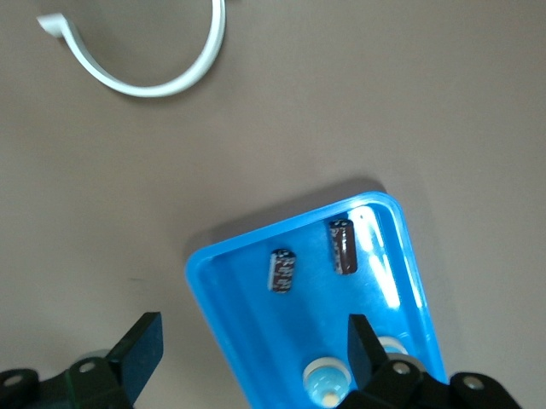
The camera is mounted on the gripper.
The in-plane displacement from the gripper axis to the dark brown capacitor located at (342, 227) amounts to 86 mm right and 21 mm up.
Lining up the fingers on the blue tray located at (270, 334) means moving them 2 mm right and 136 mm down.
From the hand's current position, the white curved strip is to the left.
